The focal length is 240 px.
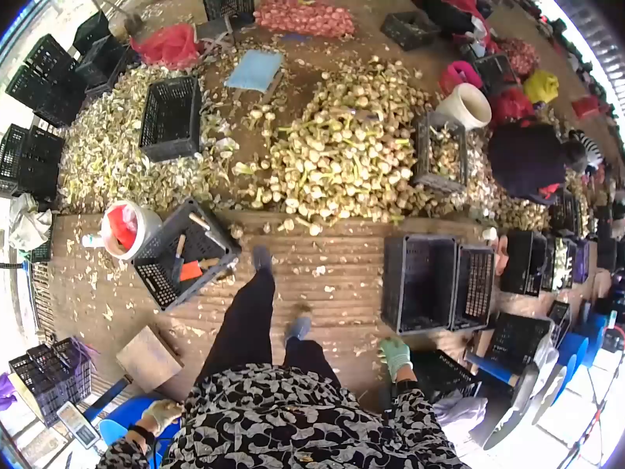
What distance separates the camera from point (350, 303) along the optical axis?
3.825 feet

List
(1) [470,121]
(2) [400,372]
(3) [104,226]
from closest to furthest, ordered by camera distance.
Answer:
(2) [400,372] < (3) [104,226] < (1) [470,121]

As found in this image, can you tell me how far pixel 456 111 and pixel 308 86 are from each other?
0.977 metres

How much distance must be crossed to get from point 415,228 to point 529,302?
1404 mm

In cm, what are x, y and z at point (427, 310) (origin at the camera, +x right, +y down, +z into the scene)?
(64.3, 41.9, 118.5)

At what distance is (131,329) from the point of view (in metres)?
1.106

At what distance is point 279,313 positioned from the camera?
1.132m

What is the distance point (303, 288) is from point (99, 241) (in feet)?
3.553

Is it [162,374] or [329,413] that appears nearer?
[329,413]

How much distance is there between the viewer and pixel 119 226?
87.7 cm

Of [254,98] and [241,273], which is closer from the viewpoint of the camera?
[241,273]

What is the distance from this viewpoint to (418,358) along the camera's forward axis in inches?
45.26

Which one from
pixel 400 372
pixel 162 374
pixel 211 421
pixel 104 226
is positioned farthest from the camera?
pixel 162 374

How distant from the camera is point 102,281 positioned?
1044 mm

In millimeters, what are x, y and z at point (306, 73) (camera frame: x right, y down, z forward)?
(-31, -1048, 1316)

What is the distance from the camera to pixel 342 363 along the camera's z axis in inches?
45.90

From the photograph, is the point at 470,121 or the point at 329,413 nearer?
the point at 329,413

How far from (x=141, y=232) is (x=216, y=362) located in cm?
76.4

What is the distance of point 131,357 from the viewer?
37.65 inches

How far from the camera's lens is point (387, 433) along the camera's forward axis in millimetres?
190

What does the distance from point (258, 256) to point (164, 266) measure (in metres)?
0.558

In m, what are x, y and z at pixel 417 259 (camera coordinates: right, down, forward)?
(0.552, 0.124, 1.176)

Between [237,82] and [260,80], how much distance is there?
0.124m
